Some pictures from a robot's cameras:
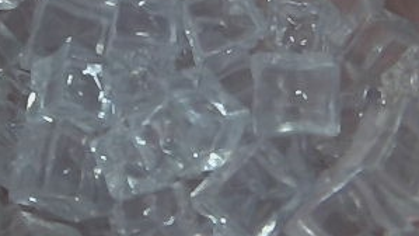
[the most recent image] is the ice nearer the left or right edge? Right
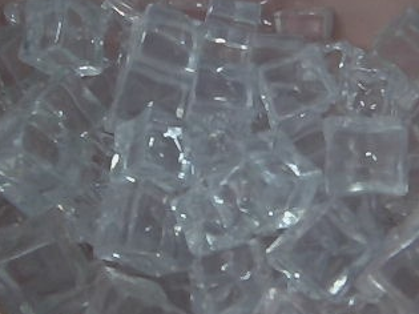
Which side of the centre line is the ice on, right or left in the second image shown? Right
